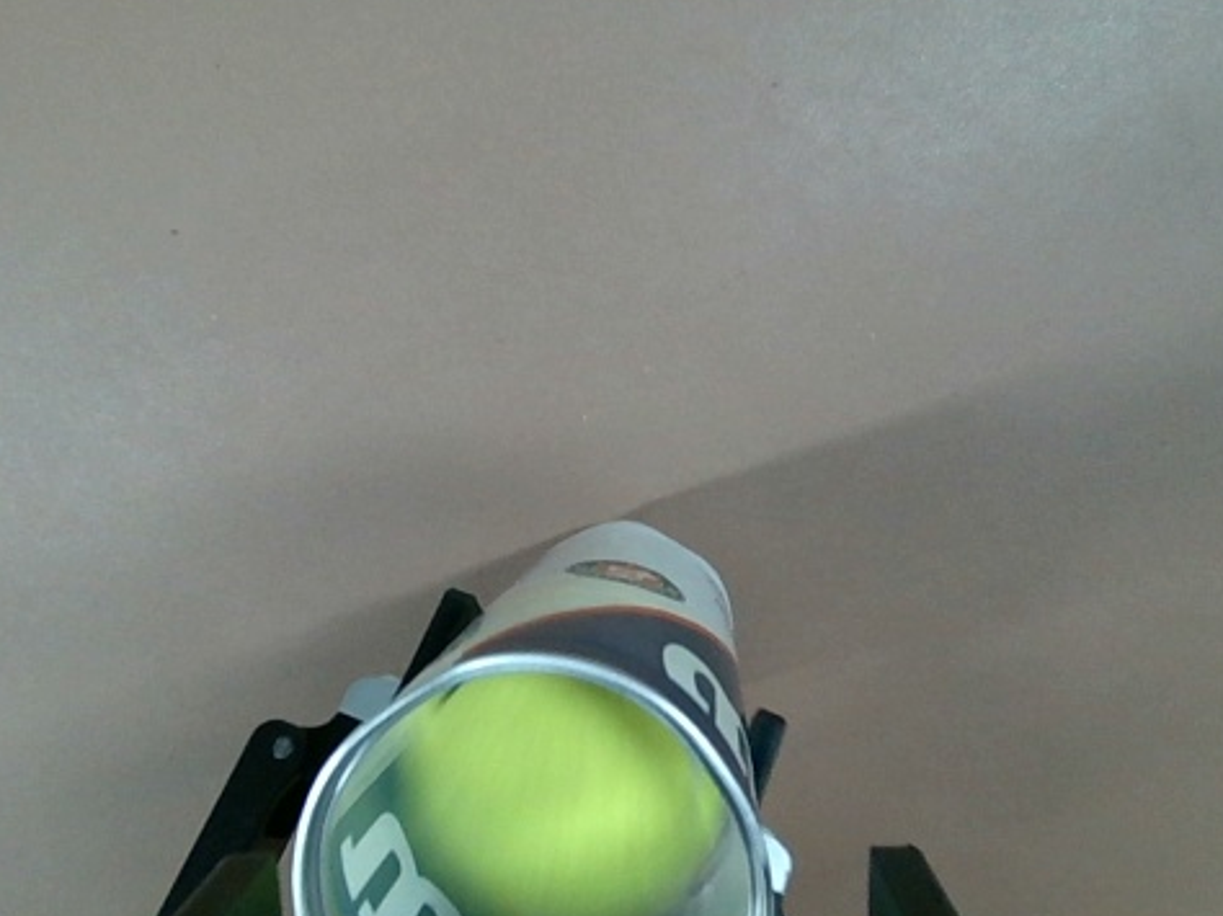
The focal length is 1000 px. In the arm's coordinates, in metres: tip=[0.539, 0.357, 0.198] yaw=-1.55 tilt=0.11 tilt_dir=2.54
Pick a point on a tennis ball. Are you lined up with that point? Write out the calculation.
Tennis ball: pixel (566, 819)
Going straight down, the gripper lands at: (592, 792)
Offset right in the picture: about -0.005 m
Offset up in the picture: about -0.005 m
Picture right, in the arm's axes = (cos(yaw), sin(yaw)) = (cos(-1.55), sin(-1.55)) = (0.021, -1.000)
Picture up, in the arm's axes = (-sin(yaw), cos(yaw)) = (1.000, 0.021)
Move = offset right * picture right + offset up * picture up = -0.005 * (0.021, -1.000) + (-0.005) * (1.000, 0.021) = (-0.005, 0.005) m
New position = tip + move = (0.539, 0.357) + (-0.005, 0.005) = (0.534, 0.362) m
Length of the move = sqrt((-0.005)^2 + 0.005^2) = 0.007 m
Lined up (within 0.02 m)? 0.007 < 0.02, so yes
